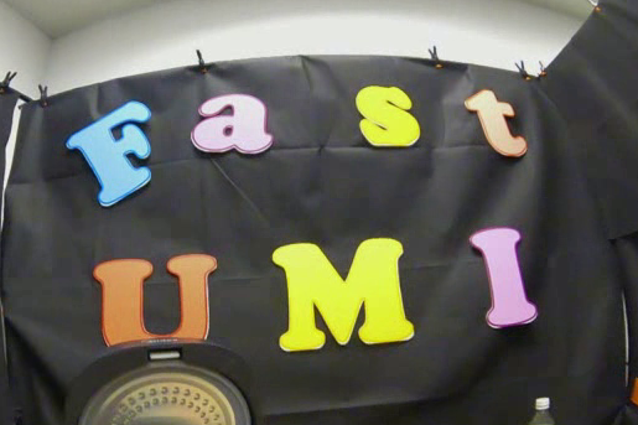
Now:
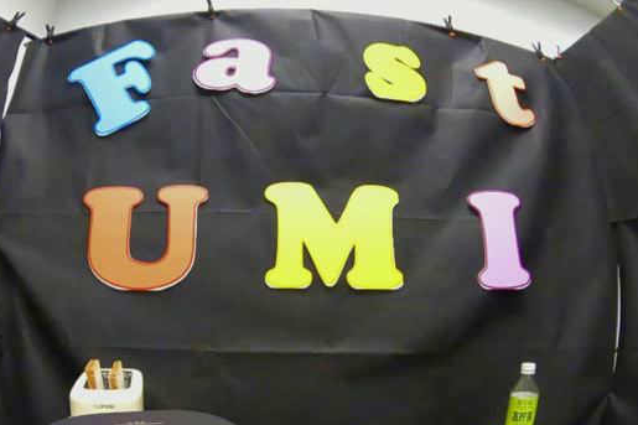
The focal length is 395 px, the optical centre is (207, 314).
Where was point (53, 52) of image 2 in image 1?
[48, 115]
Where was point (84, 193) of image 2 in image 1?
[94, 267]
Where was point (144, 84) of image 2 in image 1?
[143, 149]
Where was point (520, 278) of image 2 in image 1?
[527, 312]
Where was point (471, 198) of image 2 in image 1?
[473, 239]
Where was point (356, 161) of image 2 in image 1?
[358, 216]
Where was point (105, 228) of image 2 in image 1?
[118, 302]
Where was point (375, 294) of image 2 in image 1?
[388, 346]
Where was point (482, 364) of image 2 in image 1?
[496, 401]
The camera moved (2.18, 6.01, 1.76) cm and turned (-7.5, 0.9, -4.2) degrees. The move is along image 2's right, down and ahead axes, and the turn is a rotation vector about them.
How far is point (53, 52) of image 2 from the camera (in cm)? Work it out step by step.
Match in image 1: (48, 115)
Lens distortion: too large to triangulate
Estimated depth ≈ 92.9 cm
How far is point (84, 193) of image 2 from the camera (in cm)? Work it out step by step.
Match in image 1: (94, 267)
Lens distortion: too large to triangulate
Estimated depth ≈ 96.3 cm
